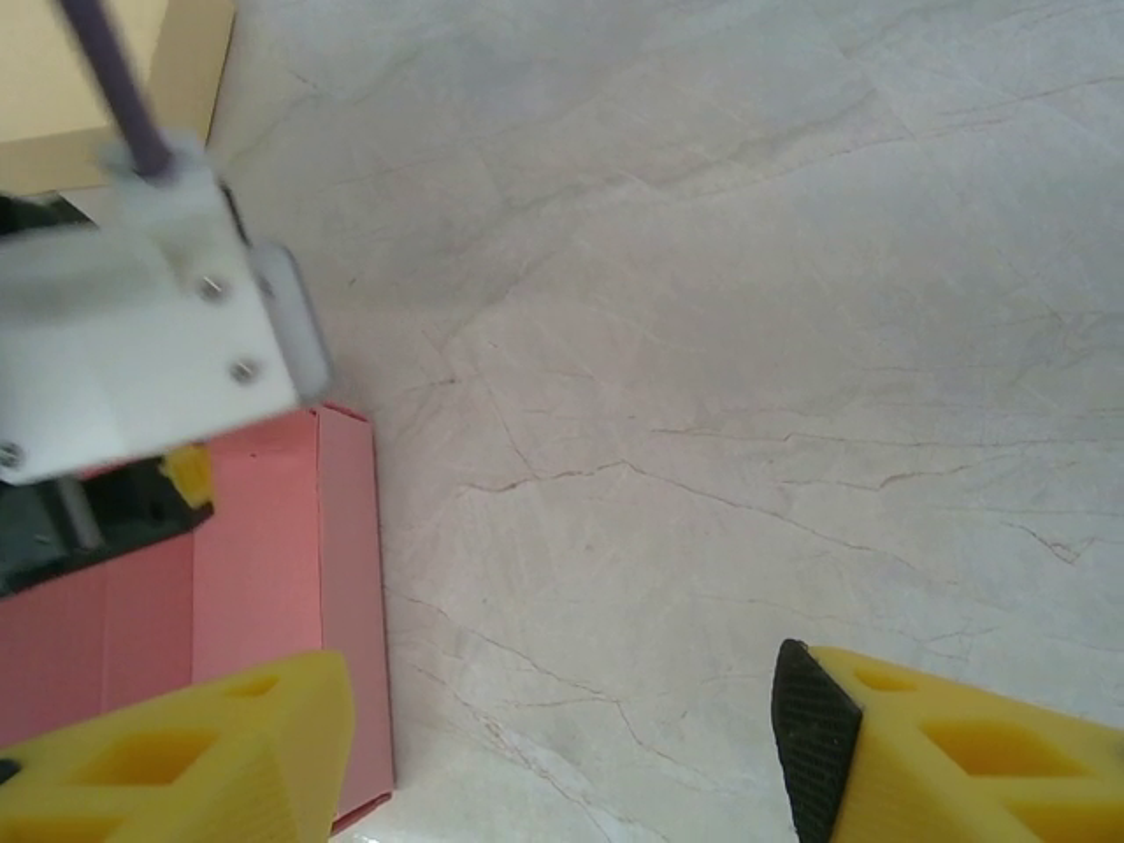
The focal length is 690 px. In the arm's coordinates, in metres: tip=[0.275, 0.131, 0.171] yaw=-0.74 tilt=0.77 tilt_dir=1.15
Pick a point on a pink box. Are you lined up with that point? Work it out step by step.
Pink box: pixel (278, 578)
Spot straight below the gripper: (699, 639)
Error right in the image: about -0.180 m
Error up in the image: about 0.025 m
Image right, in the arm's axes = (cos(yaw), sin(yaw)) = (cos(-0.74), sin(-0.74)) = (0.738, -0.674)
Image up, in the arm's axes = (-sin(yaw), cos(yaw)) = (0.674, 0.738)
Move = error right * image right + error up * image up = -0.180 * (0.738, -0.674) + 0.025 * (0.674, 0.738) = (-0.116, 0.140) m
Goal = tip + move = (0.275, 0.131) + (-0.116, 0.140) = (0.159, 0.271) m
Length of the move = sqrt((-0.116)^2 + 0.140^2) = 0.182 m
Lined up (within 0.02 m)? 0.182 >= 0.02, so no
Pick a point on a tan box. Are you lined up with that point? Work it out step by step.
Tan box: pixel (57, 123)
Spot straight below the gripper: (699, 639)
Error right in the image: about -0.308 m
Error up in the image: about 0.255 m
Image right, in the arm's axes = (cos(yaw), sin(yaw)) = (cos(-0.74), sin(-0.74)) = (0.738, -0.674)
Image up, in the arm's axes = (-sin(yaw), cos(yaw)) = (0.674, 0.738)
Move = error right * image right + error up * image up = -0.308 * (0.738, -0.674) + 0.255 * (0.674, 0.738) = (-0.055, 0.396) m
Goal = tip + move = (0.275, 0.131) + (-0.055, 0.396) = (0.220, 0.527) m
Length of the move = sqrt((-0.055)^2 + 0.396^2) = 0.400 m
Lined up (within 0.02 m)? 0.400 >= 0.02, so no
